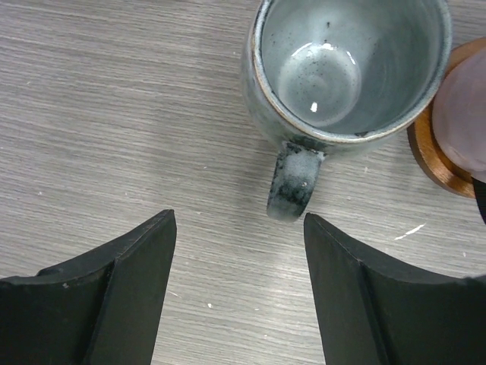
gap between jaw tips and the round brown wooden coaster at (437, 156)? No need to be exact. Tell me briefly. The round brown wooden coaster at (437, 156) is located 15 cm from the end effector's fingertips.
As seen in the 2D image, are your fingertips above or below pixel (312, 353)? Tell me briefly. In the 2D image, the fingertips are above pixel (312, 353).
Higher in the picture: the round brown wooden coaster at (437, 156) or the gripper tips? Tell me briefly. In the picture, the round brown wooden coaster at (437, 156) appears higher than the gripper tips.
